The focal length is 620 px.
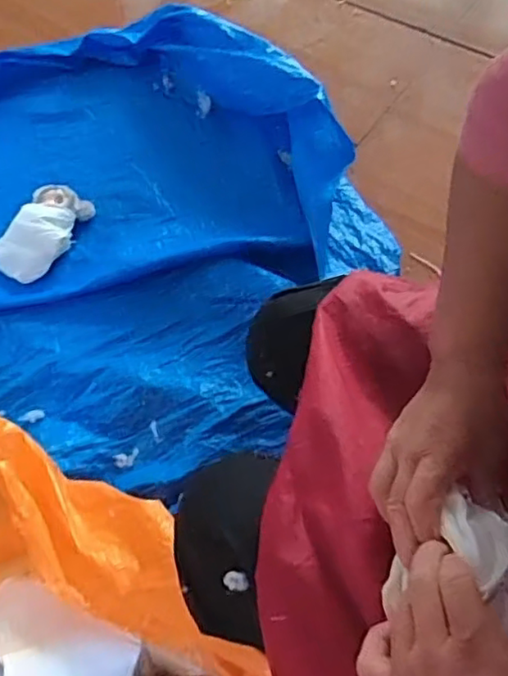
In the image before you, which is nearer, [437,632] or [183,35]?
[437,632]

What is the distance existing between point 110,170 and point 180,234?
21.7 centimetres

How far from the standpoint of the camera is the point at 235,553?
1.606 ft

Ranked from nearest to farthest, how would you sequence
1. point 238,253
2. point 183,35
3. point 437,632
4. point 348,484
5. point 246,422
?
point 437,632
point 348,484
point 246,422
point 238,253
point 183,35

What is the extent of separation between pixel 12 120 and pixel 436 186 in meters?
0.821

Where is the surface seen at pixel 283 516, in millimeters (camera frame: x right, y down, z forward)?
(24, 136, 493)

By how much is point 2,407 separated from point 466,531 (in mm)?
777

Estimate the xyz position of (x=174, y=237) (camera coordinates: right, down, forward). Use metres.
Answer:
(-0.135, -0.172, 1.039)

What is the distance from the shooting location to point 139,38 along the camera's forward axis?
1.179 meters

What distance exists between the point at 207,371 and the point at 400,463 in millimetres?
547

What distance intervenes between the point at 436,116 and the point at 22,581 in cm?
95.5

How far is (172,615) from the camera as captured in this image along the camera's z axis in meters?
0.670

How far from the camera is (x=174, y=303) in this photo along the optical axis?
0.990 m

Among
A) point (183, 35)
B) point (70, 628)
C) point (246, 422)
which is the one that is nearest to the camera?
point (70, 628)

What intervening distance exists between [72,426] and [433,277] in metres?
0.591

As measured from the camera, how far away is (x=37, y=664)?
68.7cm

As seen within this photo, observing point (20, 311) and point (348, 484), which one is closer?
point (348, 484)

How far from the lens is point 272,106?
1.008 meters

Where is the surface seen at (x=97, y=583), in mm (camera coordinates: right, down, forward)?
(-162, 254, 683)

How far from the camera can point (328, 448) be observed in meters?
0.499

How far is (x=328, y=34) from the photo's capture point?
3.948ft

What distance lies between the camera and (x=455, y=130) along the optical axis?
104.6 centimetres

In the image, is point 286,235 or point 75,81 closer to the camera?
point 286,235
